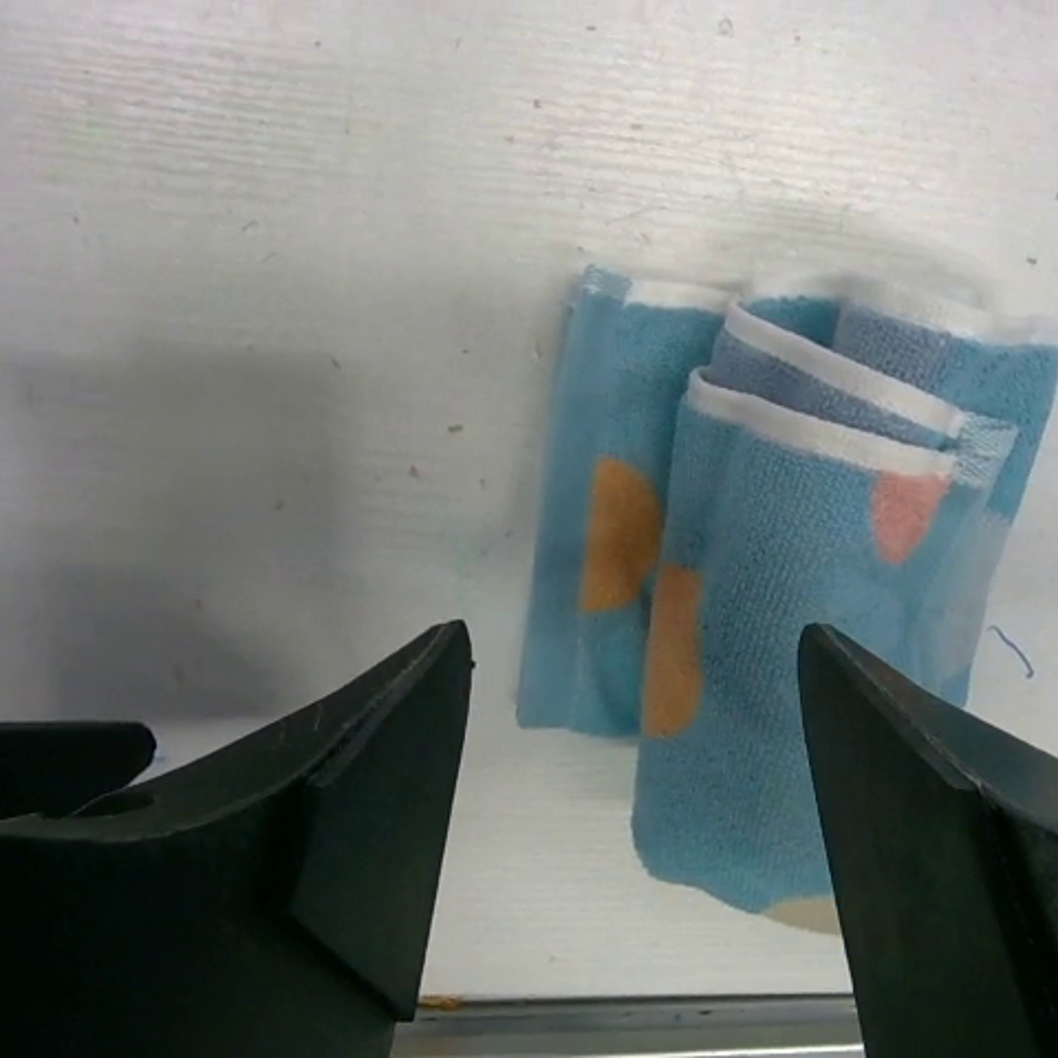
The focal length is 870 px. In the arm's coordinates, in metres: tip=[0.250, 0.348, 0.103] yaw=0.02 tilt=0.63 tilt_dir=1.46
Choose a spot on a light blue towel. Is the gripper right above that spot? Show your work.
Light blue towel: pixel (635, 340)
Going straight down, the gripper lands at: (605, 534)
Offset right in the picture ≈ 0.008 m
Offset up in the picture ≈ 0.050 m
Picture right, in the arm's axes = (cos(yaw), sin(yaw)) = (cos(0.02), sin(0.02)) = (1.000, 0.020)
Picture up, in the arm's axes = (-sin(yaw), cos(yaw)) = (-0.020, 1.000)
Move = offset right × picture right + offset up × picture up = 0.008 × (1.000, 0.020) + 0.050 × (-0.020, 1.000) = (0.007, 0.050) m
Target = tip + move = (0.250, 0.348) + (0.007, 0.050) = (0.257, 0.398) m
Distance to move = √(0.007² + 0.050²) = 0.050 m
Lined up (within 0.02 m)? 0.050 ≥ 0.02, so no
